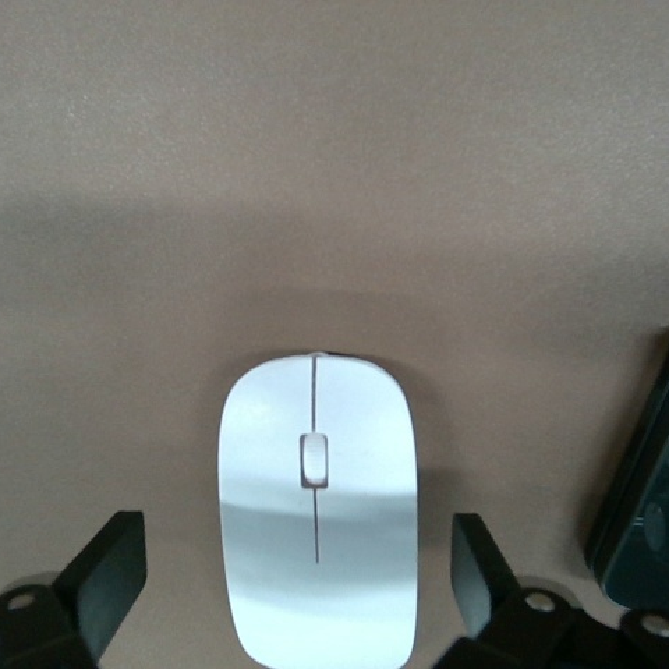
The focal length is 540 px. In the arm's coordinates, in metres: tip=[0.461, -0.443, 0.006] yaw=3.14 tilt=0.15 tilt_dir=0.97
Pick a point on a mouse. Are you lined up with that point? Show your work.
Mouse: pixel (317, 523)
Where the gripper would land: (298, 544)
Offset right in the picture ≈ 0.008 m
Offset up in the picture ≈ 0.014 m
Picture right, in the arm's axes = (cos(yaw), sin(yaw)) = (cos(3.14), sin(3.14)) = (-1.000, 0.002)
Picture up, in the arm's axes = (-sin(yaw), cos(yaw)) = (-0.002, -1.000)
Move = offset right × picture right + offset up × picture up = 0.008 × (-1.000, 0.002) + 0.014 × (-0.002, -1.000) = (-0.008, -0.014) m
New position = tip + move = (0.461, -0.443) + (-0.008, -0.014) = (0.453, -0.457) m
Distance to move = √((-0.008)² + (-0.014)²) = 0.016 m
Lined up (within 0.02 m)? 0.016 < 0.02, so yes
